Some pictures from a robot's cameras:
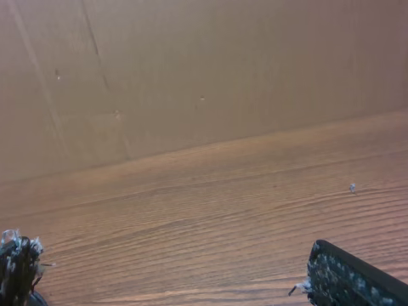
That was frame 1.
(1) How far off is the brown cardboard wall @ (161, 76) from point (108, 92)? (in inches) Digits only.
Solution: 4.7
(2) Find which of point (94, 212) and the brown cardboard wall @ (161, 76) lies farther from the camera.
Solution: brown cardboard wall @ (161, 76)
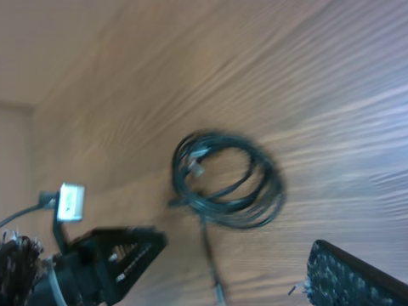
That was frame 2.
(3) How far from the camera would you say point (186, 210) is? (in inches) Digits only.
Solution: 16.8
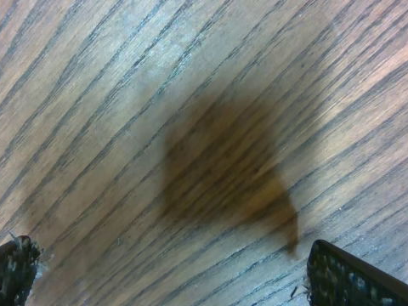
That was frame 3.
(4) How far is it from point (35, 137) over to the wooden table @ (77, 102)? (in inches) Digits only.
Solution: 0.9
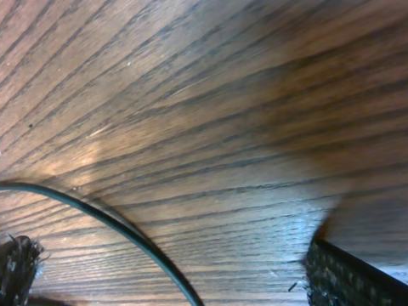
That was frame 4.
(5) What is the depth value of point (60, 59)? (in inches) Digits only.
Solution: 3.8
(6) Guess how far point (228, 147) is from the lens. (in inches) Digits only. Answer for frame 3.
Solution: 4.0
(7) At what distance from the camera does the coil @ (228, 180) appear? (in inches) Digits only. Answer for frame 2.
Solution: 15.0
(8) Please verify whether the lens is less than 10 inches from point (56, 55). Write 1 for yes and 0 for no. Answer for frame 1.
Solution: 0
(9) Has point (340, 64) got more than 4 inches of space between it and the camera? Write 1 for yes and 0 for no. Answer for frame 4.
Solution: 0
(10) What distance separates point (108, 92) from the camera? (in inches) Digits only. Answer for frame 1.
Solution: 22.8
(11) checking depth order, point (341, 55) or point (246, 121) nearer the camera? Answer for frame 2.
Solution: point (341, 55)
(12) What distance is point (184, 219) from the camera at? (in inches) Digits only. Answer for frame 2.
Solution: 16.9
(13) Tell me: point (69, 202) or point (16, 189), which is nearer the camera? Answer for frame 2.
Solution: point (69, 202)
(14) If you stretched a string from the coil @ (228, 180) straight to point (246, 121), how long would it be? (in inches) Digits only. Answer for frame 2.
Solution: 3.3
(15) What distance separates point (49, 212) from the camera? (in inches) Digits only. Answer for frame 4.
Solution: 5.4
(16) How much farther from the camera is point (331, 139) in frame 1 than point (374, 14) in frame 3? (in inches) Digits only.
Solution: 18.3
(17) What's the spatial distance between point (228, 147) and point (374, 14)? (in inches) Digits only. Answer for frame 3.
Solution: 2.5
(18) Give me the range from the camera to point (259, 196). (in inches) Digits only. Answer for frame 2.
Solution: 13.9
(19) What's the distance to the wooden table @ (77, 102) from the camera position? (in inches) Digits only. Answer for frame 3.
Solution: 3.9
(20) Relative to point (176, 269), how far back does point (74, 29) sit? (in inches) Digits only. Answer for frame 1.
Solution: 7.7
